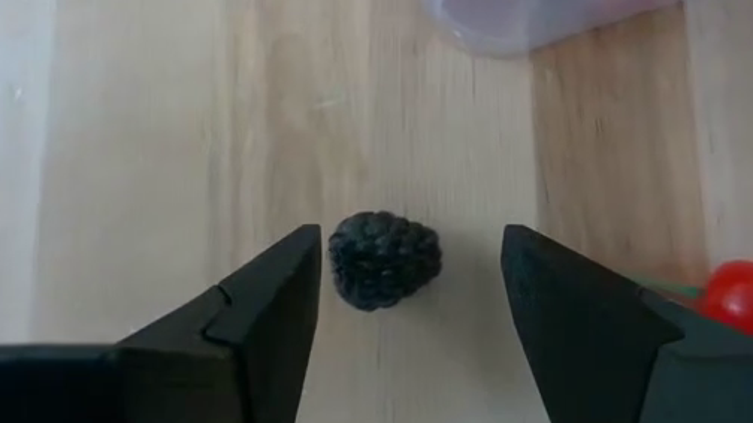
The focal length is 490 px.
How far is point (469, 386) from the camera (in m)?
0.12
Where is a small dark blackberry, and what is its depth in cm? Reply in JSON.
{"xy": [384, 248], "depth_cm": 11.2}
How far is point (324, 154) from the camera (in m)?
0.13
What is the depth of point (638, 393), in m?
0.06
